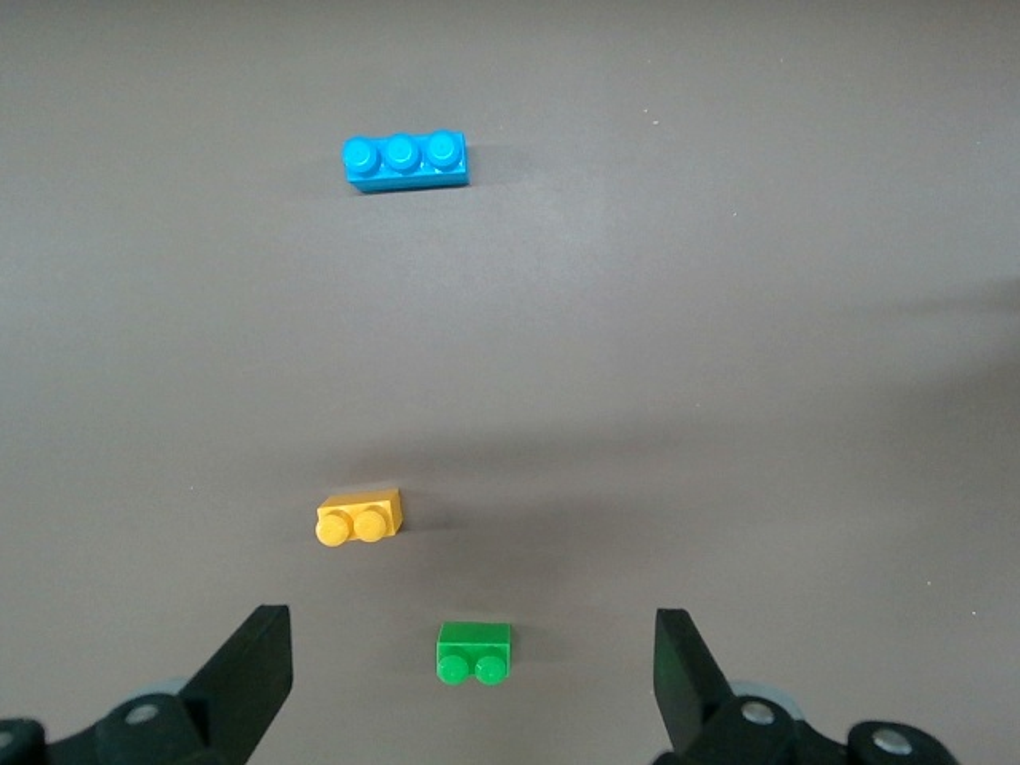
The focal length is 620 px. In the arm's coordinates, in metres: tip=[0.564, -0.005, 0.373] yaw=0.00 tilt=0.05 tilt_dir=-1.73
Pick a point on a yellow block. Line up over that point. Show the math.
Yellow block: pixel (367, 517)
Where the gripper would land: (507, 399)
Gap right in the image ≈ -0.115 m
Gap up in the image ≈ -0.086 m
Image right, in the arm's axes = (cos(yaw), sin(yaw)) = (cos(0.00), sin(0.00)) = (1.000, 0.000)
Image up, in the arm's axes = (-sin(yaw), cos(yaw)) = (0.000, 1.000)
Move = gap right × image right + gap up × image up = -0.115 × (1.000, 0.000) + (-0.086) × (0.000, 1.000) = (-0.115, -0.086) m
New position = tip + move = (0.564, -0.005) + (-0.115, -0.086) = (0.449, -0.091) m
Distance to move = √((-0.115)² + (-0.086)²) = 0.144 m
Lined up to begin with (within 0.02 m)? 0.144 ≥ 0.02, so no
